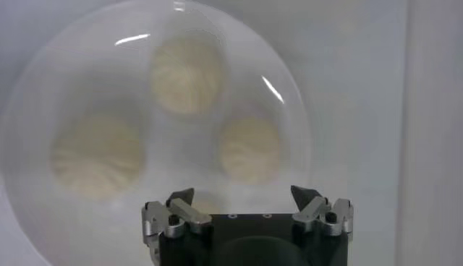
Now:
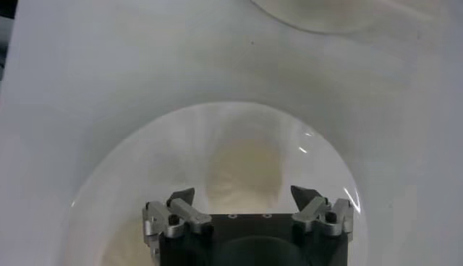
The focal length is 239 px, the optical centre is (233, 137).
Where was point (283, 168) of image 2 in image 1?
[223, 67]
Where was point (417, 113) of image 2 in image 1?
[342, 20]
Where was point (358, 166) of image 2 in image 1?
[295, 68]
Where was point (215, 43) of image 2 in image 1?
out of view
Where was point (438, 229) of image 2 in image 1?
[372, 124]
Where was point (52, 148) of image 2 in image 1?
out of view
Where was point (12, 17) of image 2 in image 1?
out of view
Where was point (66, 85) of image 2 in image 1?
out of view
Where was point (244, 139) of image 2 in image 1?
[181, 38]
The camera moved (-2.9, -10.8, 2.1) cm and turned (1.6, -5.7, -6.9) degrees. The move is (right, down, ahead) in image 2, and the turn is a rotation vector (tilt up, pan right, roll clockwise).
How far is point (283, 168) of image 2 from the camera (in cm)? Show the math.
Match in image 1: (223, 67)
Lens distortion: small
With the camera's turn undone = (223, 67) rotated by (-1.6, 5.7, 6.9) degrees = (255, 75)
Shift in y = 75 - 168 = -93 px
Pixels from centre = 75 - 137 = -62 px
Depth = (focal length × move down - pixels from centre × move ahead) / shift = (239 × (-10.8) - (-62) × 2.1) / (-93) = (-2581.2 - (-130.2)) / (-93) = -2451 / (-93) = 26.4 cm
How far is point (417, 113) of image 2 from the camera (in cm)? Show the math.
Match in image 1: (342, 20)
Lens distortion: small
With the camera's turn undone = (342, 20) rotated by (-1.6, 5.7, 6.9) degrees = (384, 38)
Shift in y = 38 - 113 = -75 px
Pixels from centre = 38 - 137 = -99 px
Depth = (focal length × move down - pixels from centre × move ahead) / shift = (239 × (-10.8) - (-99) × 2.1) / (-75) = (-2581.2 - (-207.9)) / (-75) = -2373.3 / (-75) = 31.6 cm
